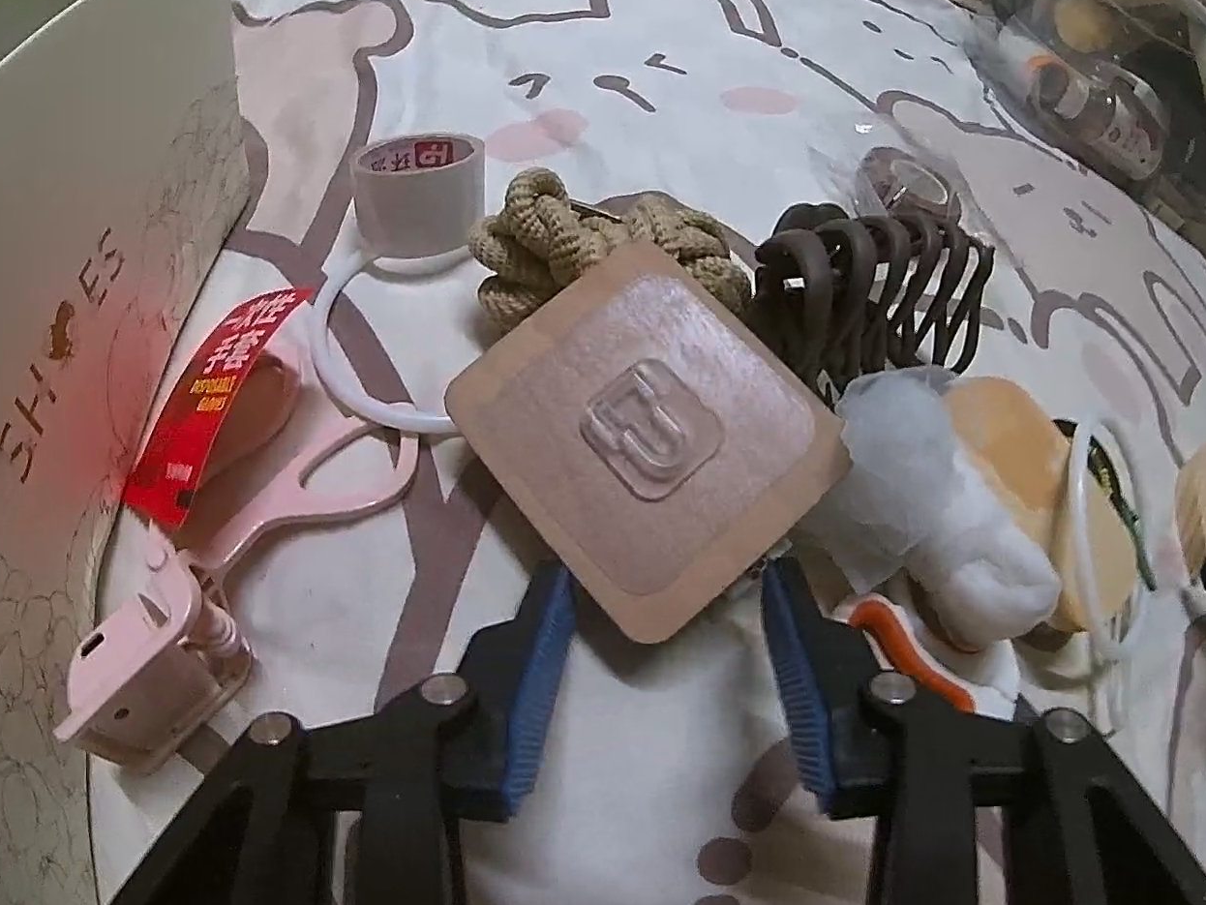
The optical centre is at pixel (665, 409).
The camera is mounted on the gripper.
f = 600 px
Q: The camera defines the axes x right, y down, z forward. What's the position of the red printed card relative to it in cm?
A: (-11.4, 1.4, 9.9)
